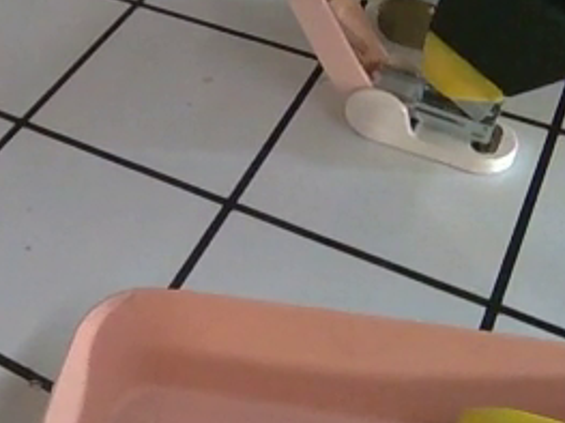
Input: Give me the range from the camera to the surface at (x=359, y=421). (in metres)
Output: 0.276
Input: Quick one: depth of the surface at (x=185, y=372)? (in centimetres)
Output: 27.3
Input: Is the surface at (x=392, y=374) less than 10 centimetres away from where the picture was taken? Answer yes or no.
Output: No
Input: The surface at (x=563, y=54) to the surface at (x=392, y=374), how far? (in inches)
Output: 4.5
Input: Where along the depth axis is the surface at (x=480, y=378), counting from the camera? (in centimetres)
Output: 26.0
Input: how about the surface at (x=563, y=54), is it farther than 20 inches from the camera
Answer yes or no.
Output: No
